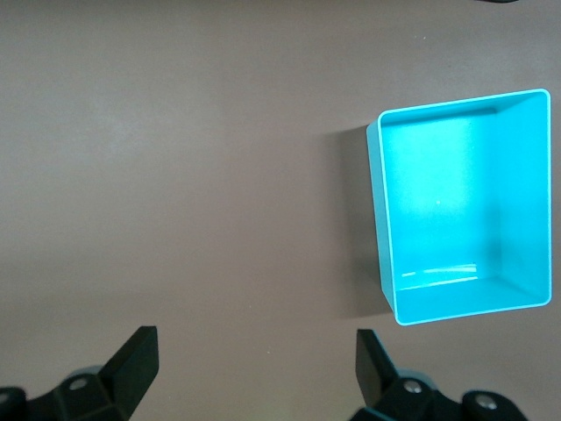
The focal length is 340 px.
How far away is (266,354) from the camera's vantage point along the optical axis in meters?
0.648

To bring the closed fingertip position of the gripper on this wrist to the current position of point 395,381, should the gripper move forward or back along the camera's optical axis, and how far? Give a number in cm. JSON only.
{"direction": "back", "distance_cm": 5.4}

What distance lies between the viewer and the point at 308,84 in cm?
57.1

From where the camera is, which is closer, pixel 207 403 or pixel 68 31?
pixel 68 31

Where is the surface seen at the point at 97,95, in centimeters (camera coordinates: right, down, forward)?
(-31.3, -19.7, 56.9)

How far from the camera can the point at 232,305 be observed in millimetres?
632

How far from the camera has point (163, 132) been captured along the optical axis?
581 millimetres

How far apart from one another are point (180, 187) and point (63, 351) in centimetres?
39.3

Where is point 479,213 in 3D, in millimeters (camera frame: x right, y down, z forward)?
(355, 3, 609)

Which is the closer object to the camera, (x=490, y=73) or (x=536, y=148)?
(x=536, y=148)

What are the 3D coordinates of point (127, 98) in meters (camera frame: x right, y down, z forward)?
(-0.263, -0.192, 0.571)

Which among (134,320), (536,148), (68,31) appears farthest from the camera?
(134,320)

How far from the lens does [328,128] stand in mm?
583

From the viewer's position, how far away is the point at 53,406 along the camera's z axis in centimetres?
9.7

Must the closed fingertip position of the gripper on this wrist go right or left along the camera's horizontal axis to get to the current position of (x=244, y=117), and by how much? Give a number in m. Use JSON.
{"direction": "left", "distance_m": 0.055}

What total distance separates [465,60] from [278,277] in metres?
0.496

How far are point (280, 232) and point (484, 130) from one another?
1.306 feet

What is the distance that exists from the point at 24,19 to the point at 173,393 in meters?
0.708

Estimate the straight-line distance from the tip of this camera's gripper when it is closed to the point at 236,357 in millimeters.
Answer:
538

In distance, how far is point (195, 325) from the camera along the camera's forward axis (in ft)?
2.091

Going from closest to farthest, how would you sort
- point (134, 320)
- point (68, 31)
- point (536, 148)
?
1. point (536, 148)
2. point (68, 31)
3. point (134, 320)

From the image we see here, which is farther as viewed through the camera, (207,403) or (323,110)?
(207,403)

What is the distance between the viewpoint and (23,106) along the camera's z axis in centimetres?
57.0

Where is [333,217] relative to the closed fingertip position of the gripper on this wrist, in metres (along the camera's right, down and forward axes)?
(0.102, -0.050, 0.444)

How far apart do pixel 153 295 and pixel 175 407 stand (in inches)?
9.29

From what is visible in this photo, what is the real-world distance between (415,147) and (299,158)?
0.665 ft

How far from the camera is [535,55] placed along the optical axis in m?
0.569
